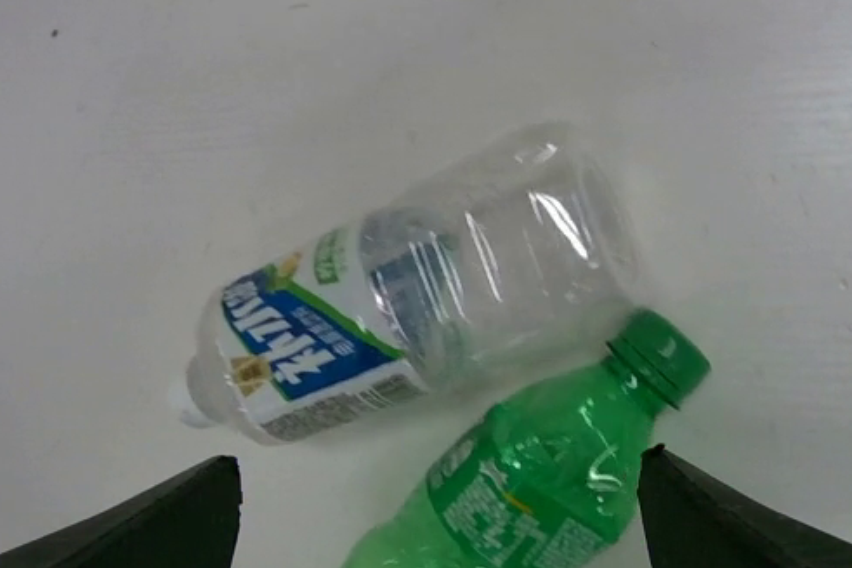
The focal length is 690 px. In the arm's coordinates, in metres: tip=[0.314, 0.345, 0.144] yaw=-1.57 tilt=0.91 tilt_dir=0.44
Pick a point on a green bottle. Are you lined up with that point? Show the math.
Green bottle: at (531, 494)
Going straight down, the gripper lands at: (563, 421)
Error right in the image ≈ -0.006 m
Error up in the image ≈ -0.021 m
Image right, in the arm's axes = (cos(yaw), sin(yaw)) = (cos(-1.57), sin(-1.57)) = (0.001, -1.000)
Image up, in the arm's axes = (-sin(yaw), cos(yaw)) = (1.000, 0.001)
Move = error right × image right + error up × image up = -0.006 × (0.001, -1.000) + (-0.021) × (1.000, 0.001) = (-0.021, 0.006) m
Target = tip + move = (0.314, 0.345) + (-0.021, 0.006) = (0.293, 0.351) m
Distance to move = √((-0.021)² + 0.006²) = 0.022 m
Lined up (within 0.02 m)? 0.022 ≥ 0.02, so no
